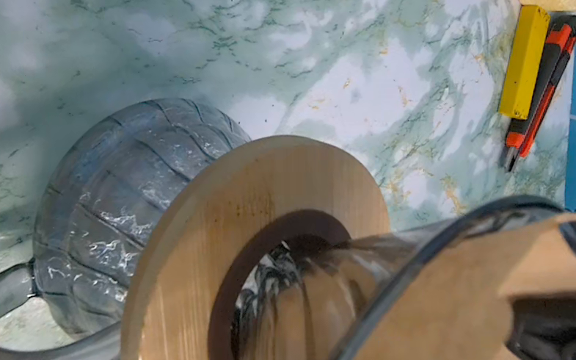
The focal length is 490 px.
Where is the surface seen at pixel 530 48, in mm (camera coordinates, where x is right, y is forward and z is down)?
(210, 421, -108)

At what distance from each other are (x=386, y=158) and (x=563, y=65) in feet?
0.79

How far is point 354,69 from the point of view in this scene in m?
0.31

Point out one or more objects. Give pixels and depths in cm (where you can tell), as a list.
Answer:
- grey carafe (117,198): 17.9 cm
- glass dripper (315,306)

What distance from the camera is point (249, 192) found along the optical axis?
139 mm

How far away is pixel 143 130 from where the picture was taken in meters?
0.20

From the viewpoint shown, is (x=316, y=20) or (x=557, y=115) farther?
(x=557, y=115)

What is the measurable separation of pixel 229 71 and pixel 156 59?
0.133 feet

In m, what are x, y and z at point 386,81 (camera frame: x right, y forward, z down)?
(0.067, 0.330, -0.064)

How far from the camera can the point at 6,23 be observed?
182 mm

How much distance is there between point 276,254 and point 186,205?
3.5 cm

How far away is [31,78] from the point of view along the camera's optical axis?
0.19 metres

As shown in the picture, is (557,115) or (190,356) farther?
(557,115)

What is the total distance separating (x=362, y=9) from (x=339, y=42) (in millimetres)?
27

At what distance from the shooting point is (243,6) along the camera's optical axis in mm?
245

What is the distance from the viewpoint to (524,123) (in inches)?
17.66

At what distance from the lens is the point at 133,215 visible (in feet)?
0.57

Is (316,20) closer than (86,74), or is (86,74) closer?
(86,74)
